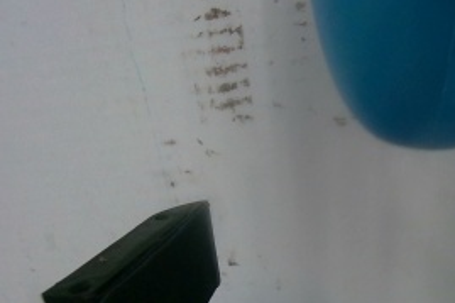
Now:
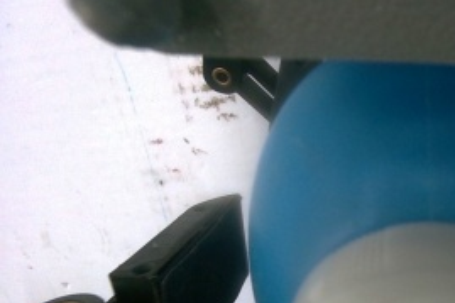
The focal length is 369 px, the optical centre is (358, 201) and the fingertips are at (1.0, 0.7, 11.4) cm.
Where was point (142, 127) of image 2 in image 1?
[156, 128]
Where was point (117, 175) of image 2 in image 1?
[128, 176]
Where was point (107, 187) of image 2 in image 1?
[117, 188]
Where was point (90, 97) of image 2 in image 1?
[103, 96]
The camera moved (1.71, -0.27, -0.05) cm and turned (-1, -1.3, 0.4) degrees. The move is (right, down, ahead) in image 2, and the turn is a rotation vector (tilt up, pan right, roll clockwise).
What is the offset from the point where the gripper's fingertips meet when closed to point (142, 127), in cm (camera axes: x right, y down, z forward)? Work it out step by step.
Same point in image 1: (156, 128)
Lens distortion: small
Corrected for the turn = (156, 128) rotated by (1, 1.3, -0.4) degrees = (166, 124)
Disparity in x = 166 - 142 = 24 px
Pixels from centre = 166 - 358 = -192 px
Depth = (focal length × move right - pixels from centre × move ahead) / disparity = (369 × 1.71 - (-192) × (-0.05)) / 24 = (630.99 - 9.6) / 24 = 621.39 / 24 = 25.9 cm
Right of the camera = (x - centre x) × depth / focal length = (142 - 358) × 25.9 / 369 = -15.2 cm
Down from the camera = (y - centre y) × depth / focal length = (127 - 201) × 25.9 / 369 = -5.2 cm
Offset = (right, down, depth) - fingertips = (-15.2, -5.2, 25.9) - (1.0, 0.7, 11.4) = (-16.2, -5.9, 14.5) cm
Between the fingers? no
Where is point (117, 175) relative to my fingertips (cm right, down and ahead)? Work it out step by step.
Same point in image 1: (128, 176)
Lens distortion: small
Corrected for the turn = (128, 176) rotated by (1, 1.3, -0.4) degrees = (139, 171)
Disparity in x = 139 - 117 = 22 px
Pixels from centre = 139 - 358 = -219 px
Depth = (focal length × move right - pixels from centre × move ahead) / disparity = (369 × 1.71 - (-219) × (-0.05)) / 22 = (630.99 - 10.95) / 22 = 620.04 / 22 = 28.2 cm
Right of the camera ≈ -18.7 cm
Down from the camera ≈ -2.1 cm
Offset = (right, down, depth) - fingertips = (-18.7, -2.1, 28.2) - (1.0, 0.7, 11.4) = (-19.7, -2.8, 16.8) cm
Between the fingers? no
